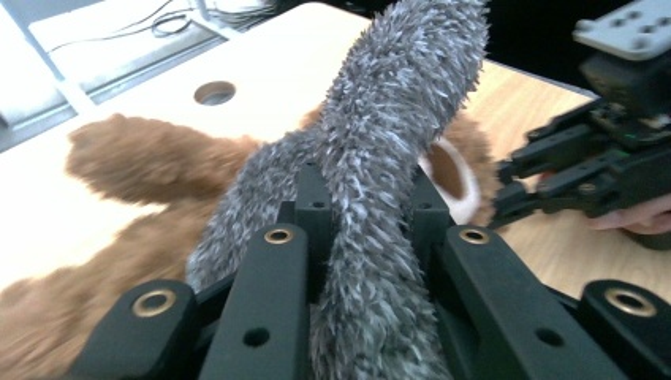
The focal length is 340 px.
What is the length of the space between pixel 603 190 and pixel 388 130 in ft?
0.537

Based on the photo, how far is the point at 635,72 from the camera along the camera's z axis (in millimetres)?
165

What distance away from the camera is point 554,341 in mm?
51

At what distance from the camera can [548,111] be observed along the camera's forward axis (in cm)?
34.9

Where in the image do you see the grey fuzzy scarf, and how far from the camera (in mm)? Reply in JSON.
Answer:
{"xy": [380, 182], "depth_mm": 85}

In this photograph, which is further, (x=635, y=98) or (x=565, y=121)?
(x=565, y=121)

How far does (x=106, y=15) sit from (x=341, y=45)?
7.072ft

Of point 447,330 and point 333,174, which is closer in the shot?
point 447,330

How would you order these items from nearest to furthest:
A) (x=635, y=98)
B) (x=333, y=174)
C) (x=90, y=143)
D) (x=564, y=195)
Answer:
(x=333, y=174) → (x=90, y=143) → (x=635, y=98) → (x=564, y=195)

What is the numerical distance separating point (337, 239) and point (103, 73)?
6.284ft

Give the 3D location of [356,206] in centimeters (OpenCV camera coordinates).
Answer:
(0.5, 0.4, 8.2)

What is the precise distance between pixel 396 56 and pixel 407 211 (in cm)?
4.5

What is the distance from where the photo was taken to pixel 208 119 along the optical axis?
0.361 meters

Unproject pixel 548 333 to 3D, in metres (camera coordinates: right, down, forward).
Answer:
(0.032, 0.021, 0.051)

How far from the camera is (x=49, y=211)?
0.952 feet

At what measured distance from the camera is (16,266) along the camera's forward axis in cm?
25.7

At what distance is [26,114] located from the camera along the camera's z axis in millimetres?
1386

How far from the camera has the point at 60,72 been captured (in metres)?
1.557
